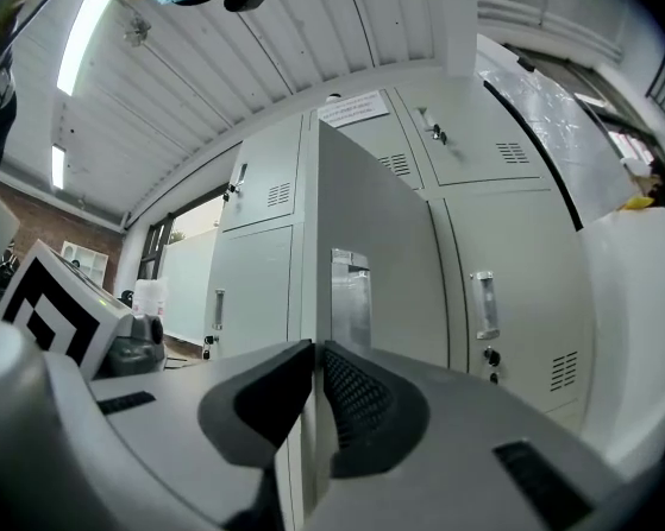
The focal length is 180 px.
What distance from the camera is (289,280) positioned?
0.379 metres

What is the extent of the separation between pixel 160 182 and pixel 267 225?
10.363 feet

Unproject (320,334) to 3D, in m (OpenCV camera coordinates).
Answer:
(-0.007, 0.045, 0.114)

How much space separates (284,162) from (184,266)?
215.9cm

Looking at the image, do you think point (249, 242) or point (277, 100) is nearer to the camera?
point (249, 242)

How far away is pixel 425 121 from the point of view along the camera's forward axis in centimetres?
35.5

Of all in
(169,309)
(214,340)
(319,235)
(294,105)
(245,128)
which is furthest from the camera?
(169,309)

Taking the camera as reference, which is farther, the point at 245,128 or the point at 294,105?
the point at 245,128

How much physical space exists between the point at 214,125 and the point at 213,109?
20.1cm

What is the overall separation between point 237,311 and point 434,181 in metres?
0.536

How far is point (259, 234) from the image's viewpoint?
0.439 metres

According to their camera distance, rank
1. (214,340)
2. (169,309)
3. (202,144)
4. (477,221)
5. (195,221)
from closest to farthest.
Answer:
(477,221), (214,340), (202,144), (169,309), (195,221)

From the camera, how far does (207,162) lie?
5.243 ft

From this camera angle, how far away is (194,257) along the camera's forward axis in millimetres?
1771

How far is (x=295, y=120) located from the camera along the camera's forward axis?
20.59 inches

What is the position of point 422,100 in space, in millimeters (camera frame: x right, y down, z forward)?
(268, -464, 371)

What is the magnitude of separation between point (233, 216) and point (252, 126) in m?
1.448

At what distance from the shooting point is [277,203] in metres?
0.444

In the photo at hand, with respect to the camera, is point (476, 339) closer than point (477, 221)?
Yes

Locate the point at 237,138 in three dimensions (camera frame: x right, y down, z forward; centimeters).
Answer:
(-92.4, -125.3, 139.5)

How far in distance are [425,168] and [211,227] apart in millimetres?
2219

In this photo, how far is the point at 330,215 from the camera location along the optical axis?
0.130 m

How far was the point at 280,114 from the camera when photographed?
122.6 centimetres
